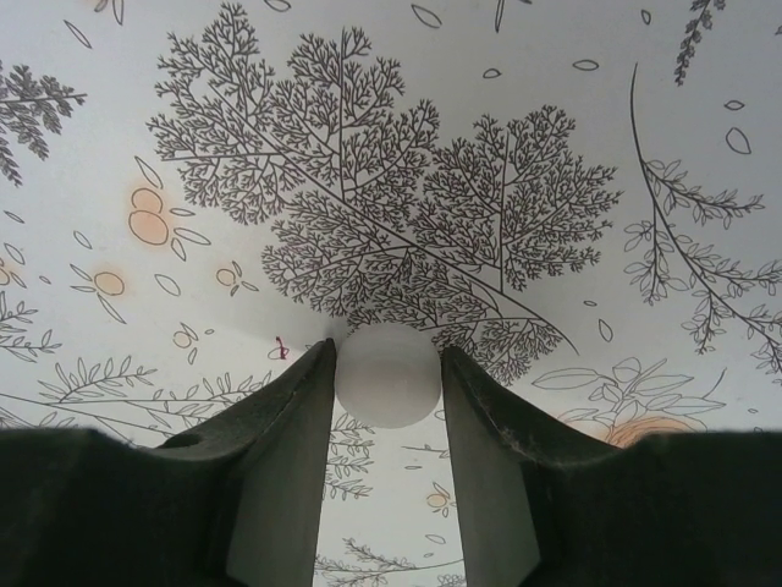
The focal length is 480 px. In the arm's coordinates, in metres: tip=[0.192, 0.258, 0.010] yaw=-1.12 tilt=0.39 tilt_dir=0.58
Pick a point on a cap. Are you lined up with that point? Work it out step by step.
Cap: at (389, 385)
Where the gripper would land: (387, 353)
Gap right in the image ≈ 0.001 m
Gap up in the image ≈ -0.003 m
Image right, in the arm's axes = (cos(yaw), sin(yaw)) = (cos(-1.12), sin(-1.12)) = (0.436, -0.900)
Image up, in the arm's axes = (-sin(yaw), cos(yaw)) = (0.900, 0.436)
Move = gap right × image right + gap up × image up = 0.001 × (0.436, -0.900) + (-0.003) × (0.900, 0.436) = (-0.002, -0.002) m
New position = tip + move = (0.192, 0.258) + (-0.002, -0.002) = (0.190, 0.256) m
Length of the move = √((-0.002)² + (-0.002)²) = 0.003 m
Lined up (within 0.02 m)? 0.003 < 0.02, so yes
